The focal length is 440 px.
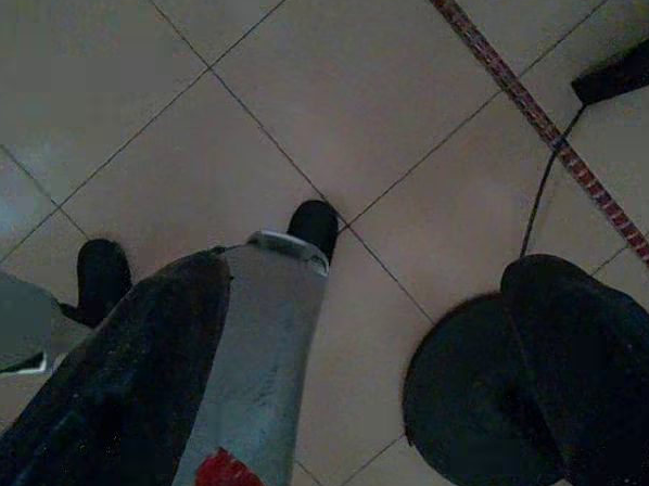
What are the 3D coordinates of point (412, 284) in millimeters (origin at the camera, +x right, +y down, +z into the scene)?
(134, 63, 658)

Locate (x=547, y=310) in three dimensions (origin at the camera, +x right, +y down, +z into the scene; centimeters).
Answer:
(4.3, 1.3, 8.2)

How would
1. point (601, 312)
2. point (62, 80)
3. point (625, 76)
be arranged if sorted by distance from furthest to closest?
point (62, 80)
point (625, 76)
point (601, 312)

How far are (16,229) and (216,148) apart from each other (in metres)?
0.323

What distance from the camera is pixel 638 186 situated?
63.3 centimetres

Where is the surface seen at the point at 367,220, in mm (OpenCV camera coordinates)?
(63, -33, 648)

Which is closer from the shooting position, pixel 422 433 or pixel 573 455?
pixel 573 455

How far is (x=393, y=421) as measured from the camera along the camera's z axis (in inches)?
27.07

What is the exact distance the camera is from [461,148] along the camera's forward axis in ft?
2.066

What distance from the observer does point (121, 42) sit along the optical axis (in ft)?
2.003

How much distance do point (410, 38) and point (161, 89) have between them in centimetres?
36.0

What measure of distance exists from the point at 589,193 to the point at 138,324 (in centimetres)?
71.2

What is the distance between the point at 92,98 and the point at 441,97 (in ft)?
1.632

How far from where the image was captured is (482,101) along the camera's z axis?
61.4 cm

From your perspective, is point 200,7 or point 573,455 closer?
point 573,455

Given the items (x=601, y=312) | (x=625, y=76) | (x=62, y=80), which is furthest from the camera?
(x=62, y=80)

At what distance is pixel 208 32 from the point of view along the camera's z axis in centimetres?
61.0

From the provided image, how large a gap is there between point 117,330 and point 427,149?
611 millimetres

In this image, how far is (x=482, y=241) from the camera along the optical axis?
2.119 ft

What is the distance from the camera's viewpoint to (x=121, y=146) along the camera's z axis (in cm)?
63.0

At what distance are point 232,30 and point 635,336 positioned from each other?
2.138ft

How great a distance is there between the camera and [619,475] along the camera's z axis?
6.4cm

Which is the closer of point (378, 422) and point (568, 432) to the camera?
point (568, 432)
